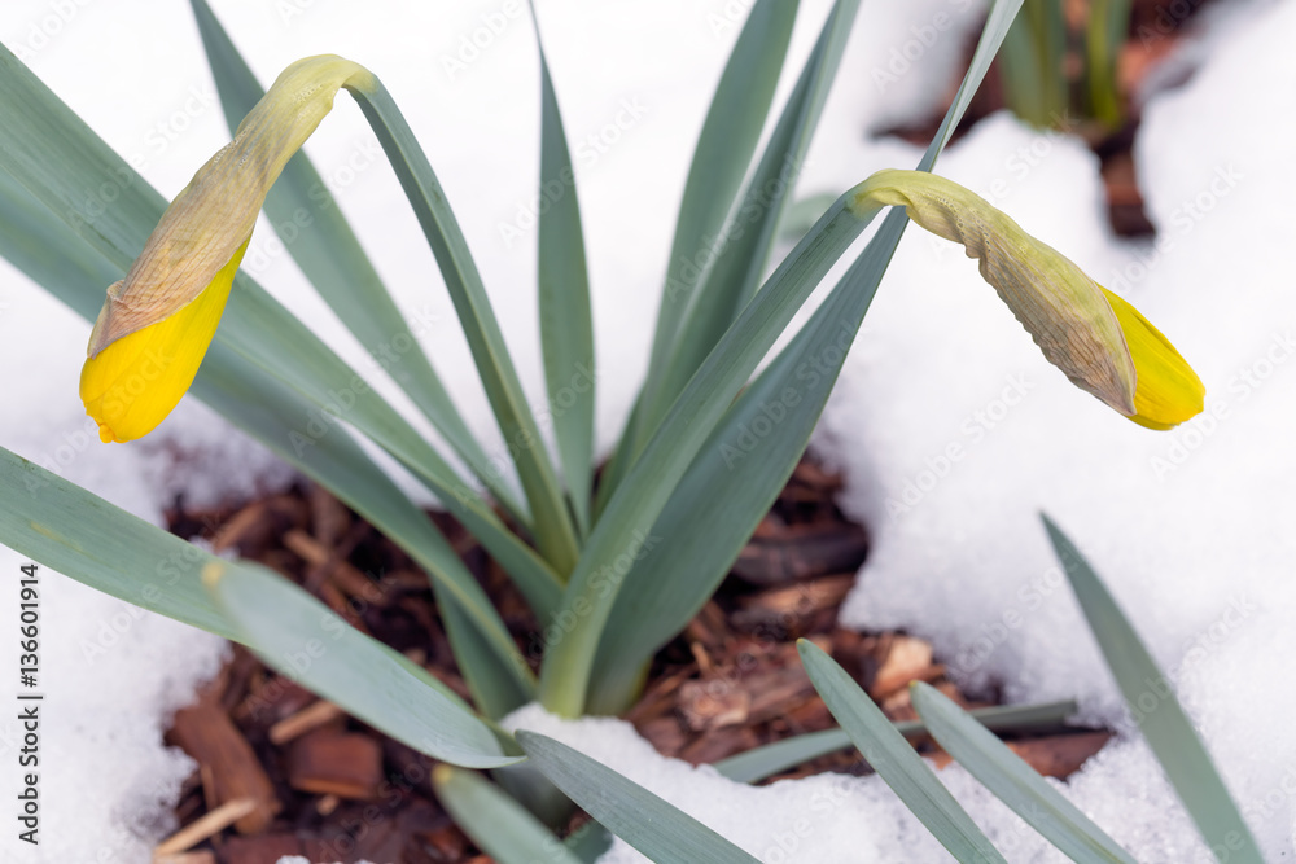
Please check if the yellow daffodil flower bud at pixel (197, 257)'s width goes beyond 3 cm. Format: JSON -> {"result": false}
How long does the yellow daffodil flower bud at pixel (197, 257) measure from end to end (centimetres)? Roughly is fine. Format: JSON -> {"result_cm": 6}
